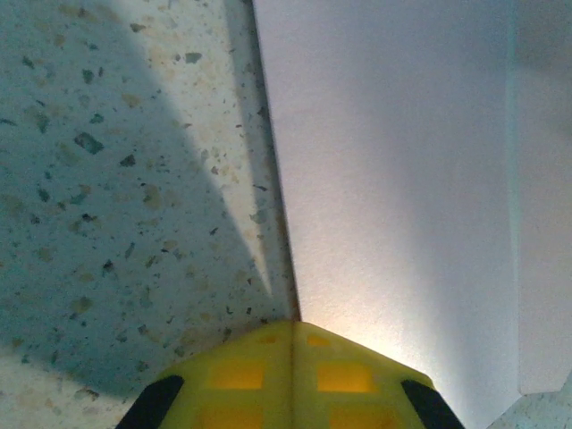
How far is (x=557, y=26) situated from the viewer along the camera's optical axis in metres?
0.142

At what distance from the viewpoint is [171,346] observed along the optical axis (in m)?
0.080

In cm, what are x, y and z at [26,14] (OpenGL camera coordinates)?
(-4.6, 3.5, -6.1)

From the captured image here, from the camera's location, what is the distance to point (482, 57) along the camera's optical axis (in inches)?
4.77

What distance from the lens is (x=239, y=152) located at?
3.24 inches

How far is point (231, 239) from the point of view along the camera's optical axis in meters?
0.084

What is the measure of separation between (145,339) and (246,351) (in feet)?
0.075

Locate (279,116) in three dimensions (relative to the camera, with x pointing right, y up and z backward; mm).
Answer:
(-2, 24, -86)

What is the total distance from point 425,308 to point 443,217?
0.106ft

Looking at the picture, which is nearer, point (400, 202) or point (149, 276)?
point (149, 276)

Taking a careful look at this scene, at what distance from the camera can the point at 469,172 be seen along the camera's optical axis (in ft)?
0.409

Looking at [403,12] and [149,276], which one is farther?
[403,12]

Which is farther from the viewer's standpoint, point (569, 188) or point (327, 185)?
point (569, 188)

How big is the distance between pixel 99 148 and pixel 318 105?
0.053 metres

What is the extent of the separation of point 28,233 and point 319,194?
0.065 m

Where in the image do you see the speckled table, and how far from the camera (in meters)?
(107, 179), 0.070 meters

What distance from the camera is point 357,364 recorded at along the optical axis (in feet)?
0.230

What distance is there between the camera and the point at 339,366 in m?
0.071
